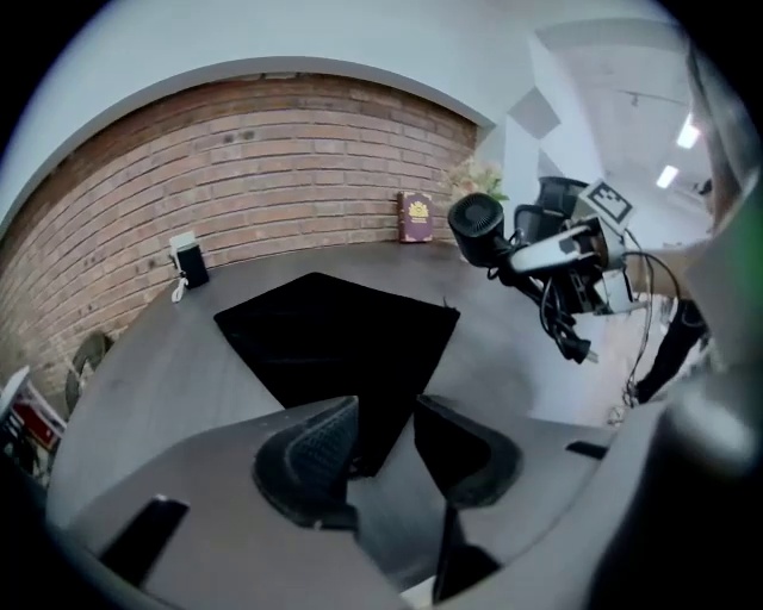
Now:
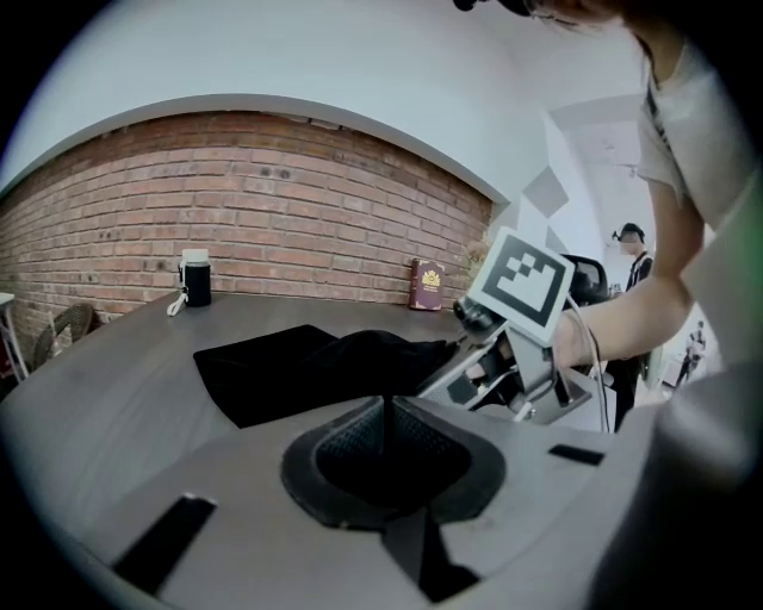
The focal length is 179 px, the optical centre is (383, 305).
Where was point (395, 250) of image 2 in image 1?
[377, 186]
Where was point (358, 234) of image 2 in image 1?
[335, 176]
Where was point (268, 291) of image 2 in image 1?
[261, 253]
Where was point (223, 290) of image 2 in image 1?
[217, 264]
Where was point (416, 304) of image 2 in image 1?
[406, 237]
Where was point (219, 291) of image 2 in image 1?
[214, 266]
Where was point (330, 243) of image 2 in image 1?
[309, 192]
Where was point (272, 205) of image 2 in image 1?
[243, 169]
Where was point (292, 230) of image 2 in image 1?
[269, 188]
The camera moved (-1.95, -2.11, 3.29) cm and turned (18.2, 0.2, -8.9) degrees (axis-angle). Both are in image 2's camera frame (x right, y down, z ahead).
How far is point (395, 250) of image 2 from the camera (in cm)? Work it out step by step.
Match in image 1: (377, 186)
Lens distortion: too large to triangulate
Estimated depth ~ 76.4 cm
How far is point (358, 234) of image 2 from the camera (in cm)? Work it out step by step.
Match in image 1: (335, 176)
Lens distortion: too large to triangulate
Estimated depth ~ 68.1 cm
